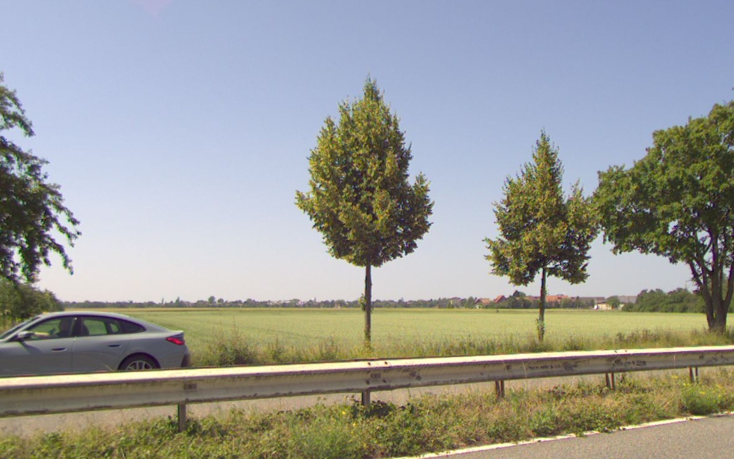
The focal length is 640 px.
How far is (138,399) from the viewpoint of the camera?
560 cm

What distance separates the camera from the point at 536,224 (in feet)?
91.1

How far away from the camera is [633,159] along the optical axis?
109 ft

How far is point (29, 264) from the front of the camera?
17012 millimetres

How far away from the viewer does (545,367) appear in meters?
8.25

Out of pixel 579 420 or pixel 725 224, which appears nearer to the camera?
pixel 579 420

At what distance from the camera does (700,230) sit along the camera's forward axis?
1391 inches

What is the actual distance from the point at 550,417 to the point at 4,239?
46.7ft

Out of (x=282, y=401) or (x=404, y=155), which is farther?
(x=404, y=155)

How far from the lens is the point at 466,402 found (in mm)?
7422

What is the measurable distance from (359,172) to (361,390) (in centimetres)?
1785

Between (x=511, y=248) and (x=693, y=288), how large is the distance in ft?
36.6

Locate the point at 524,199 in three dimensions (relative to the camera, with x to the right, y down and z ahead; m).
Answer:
(7.11, -1.27, 29.26)

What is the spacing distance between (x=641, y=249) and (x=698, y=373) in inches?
1148

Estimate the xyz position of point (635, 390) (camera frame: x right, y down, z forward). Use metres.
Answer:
(3.47, 2.00, 8.20)

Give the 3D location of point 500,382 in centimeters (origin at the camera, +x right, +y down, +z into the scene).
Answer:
(186, 204, 877)

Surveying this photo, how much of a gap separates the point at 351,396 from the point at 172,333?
5.28 metres

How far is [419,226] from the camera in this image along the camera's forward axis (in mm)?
25792

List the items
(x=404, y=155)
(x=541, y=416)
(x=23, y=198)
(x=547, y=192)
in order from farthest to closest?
(x=547, y=192)
(x=404, y=155)
(x=23, y=198)
(x=541, y=416)

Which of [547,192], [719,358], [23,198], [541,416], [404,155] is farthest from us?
[547,192]

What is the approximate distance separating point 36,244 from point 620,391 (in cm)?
1607

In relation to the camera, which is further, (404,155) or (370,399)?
(404,155)

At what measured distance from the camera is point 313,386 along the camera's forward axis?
257 inches
